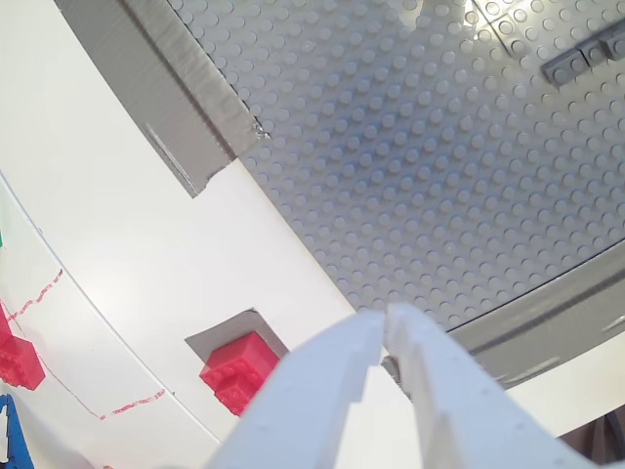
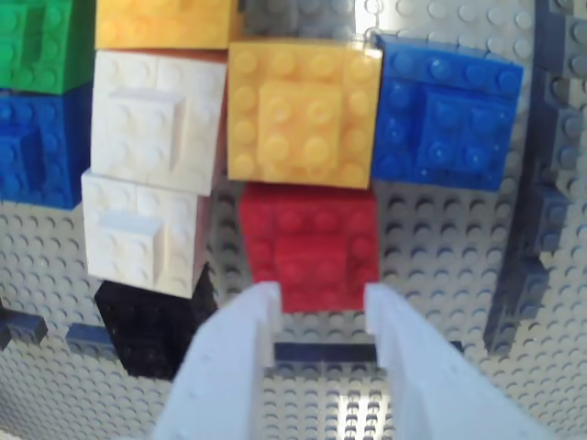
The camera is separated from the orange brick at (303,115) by ten centimetres.
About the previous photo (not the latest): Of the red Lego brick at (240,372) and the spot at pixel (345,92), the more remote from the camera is the red Lego brick at (240,372).
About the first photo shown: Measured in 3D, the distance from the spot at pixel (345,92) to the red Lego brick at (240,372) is fourteen centimetres.
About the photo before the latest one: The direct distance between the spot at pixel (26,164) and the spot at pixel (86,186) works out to five centimetres.
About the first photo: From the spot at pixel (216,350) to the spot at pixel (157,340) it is four centimetres.
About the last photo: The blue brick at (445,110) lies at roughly ten centimetres from the camera.
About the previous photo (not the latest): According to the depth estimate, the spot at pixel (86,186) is twenty-four centimetres from the camera.
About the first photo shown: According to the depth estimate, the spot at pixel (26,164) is twenty-four centimetres from the camera.
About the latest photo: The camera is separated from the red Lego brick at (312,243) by twelve centimetres.
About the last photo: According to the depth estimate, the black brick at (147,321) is fourteen centimetres from the camera.
